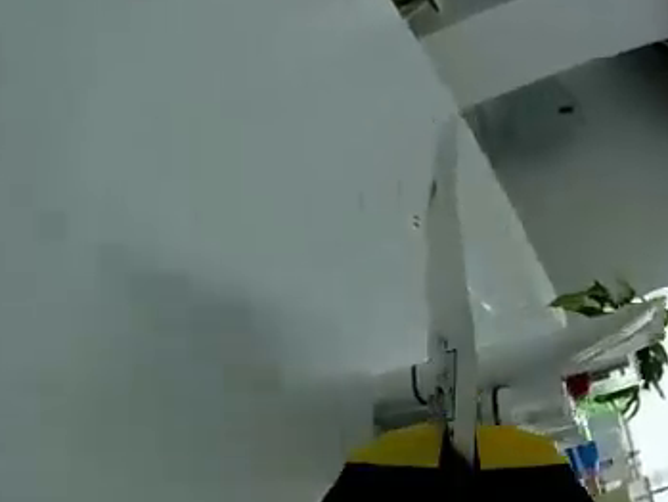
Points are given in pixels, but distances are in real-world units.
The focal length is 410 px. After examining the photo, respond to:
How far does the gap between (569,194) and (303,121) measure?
2.797 m

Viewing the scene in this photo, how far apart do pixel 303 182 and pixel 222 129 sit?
0.072 m

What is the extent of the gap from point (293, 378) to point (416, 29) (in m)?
2.608

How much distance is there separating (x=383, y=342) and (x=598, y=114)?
3262 millimetres

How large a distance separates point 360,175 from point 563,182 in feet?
9.135

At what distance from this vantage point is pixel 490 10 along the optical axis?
6.543 ft

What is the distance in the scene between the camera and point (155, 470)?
0.119m

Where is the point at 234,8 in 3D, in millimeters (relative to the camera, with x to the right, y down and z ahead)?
(-83, -166, 246)

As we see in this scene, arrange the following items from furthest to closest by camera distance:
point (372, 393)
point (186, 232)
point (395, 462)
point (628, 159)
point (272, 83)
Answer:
1. point (628, 159)
2. point (272, 83)
3. point (372, 393)
4. point (186, 232)
5. point (395, 462)

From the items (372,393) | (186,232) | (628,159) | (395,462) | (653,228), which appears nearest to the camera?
(395,462)

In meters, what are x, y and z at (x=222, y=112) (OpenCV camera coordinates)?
(-0.067, -0.076, 0.215)

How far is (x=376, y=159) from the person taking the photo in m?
0.384

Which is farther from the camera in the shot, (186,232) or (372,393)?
(372,393)

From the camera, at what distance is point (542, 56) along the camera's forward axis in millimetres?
2199

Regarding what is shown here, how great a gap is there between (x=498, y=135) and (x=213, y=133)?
330.2cm

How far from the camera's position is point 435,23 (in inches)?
86.94

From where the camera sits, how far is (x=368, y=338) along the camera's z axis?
0.268 m

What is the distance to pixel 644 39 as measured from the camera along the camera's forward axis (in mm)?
1891

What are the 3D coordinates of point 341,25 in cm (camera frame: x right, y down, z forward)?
(-0.6, -25.7, 41.9)

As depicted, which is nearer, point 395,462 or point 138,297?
point 395,462

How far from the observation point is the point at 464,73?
2.413 m

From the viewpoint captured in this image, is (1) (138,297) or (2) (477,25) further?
(2) (477,25)

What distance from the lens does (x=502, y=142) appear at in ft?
9.843
